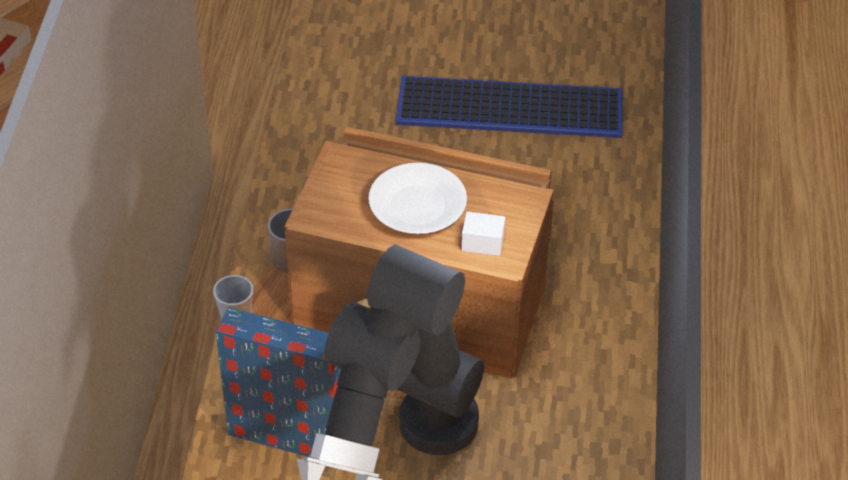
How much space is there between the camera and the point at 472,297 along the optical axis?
9.559ft

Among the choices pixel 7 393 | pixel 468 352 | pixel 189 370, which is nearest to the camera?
pixel 7 393

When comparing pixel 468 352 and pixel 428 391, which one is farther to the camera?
pixel 468 352

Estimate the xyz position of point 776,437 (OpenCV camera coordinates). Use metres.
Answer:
(0.752, 0.421, 3.826)

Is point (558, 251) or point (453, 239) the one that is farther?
point (558, 251)

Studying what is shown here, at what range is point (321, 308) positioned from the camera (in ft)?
10.005

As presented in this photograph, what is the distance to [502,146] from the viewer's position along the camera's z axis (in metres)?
3.416

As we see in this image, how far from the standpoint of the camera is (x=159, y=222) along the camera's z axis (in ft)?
12.439

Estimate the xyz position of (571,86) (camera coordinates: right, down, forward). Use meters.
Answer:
(0.289, -0.301, 3.511)

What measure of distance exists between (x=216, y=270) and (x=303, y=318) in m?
1.089

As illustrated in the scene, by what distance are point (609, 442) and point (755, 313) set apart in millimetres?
1210

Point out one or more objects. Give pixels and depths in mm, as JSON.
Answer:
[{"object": "keyboard", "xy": [510, 106], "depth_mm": 3471}, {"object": "plate", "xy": [417, 198], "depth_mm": 2969}]

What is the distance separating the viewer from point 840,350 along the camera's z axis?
398.9 cm

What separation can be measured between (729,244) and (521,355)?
4.209 ft

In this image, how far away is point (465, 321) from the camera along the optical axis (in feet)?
9.720

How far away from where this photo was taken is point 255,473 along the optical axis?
2901 mm

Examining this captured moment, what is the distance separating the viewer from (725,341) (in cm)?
400.4

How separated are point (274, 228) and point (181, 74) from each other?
0.820 meters
